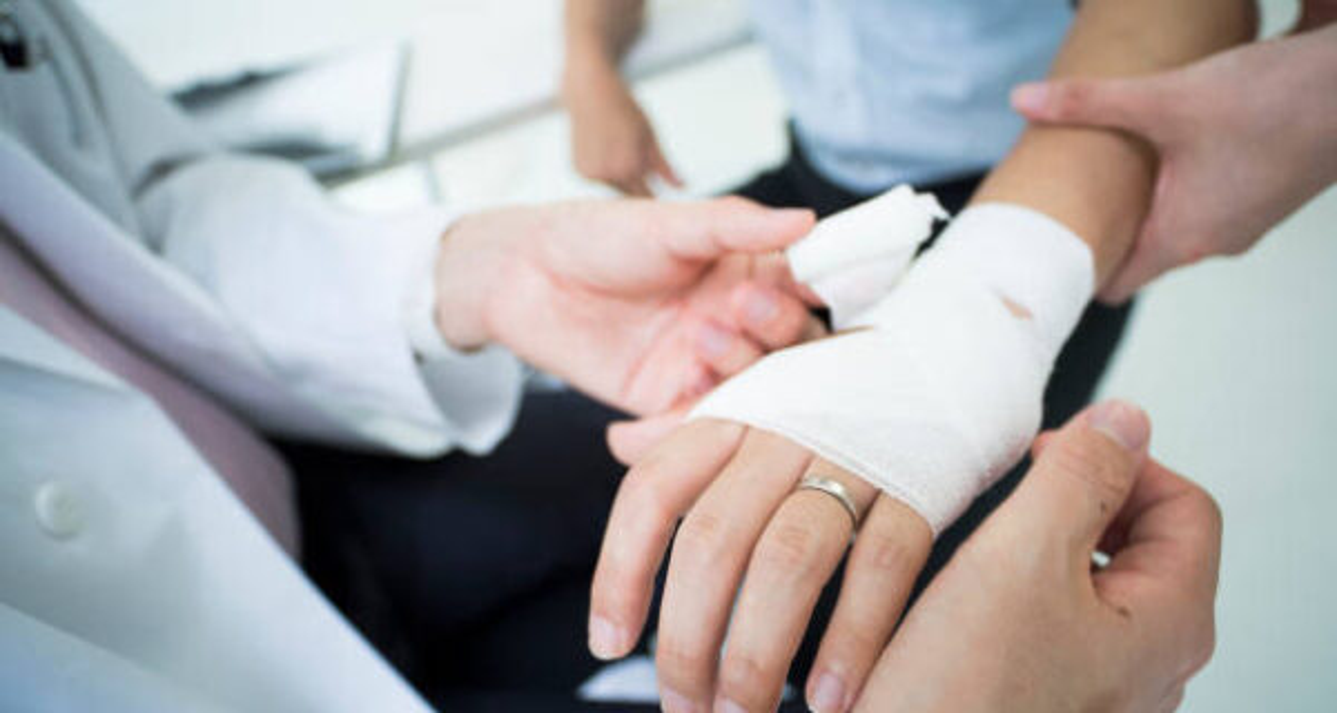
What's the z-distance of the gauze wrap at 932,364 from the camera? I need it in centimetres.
32.9
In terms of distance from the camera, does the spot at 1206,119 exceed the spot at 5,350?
yes
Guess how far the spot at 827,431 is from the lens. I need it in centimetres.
30.7
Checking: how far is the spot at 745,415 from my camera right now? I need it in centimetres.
31.7
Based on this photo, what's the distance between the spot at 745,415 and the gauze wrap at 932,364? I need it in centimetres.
7.7
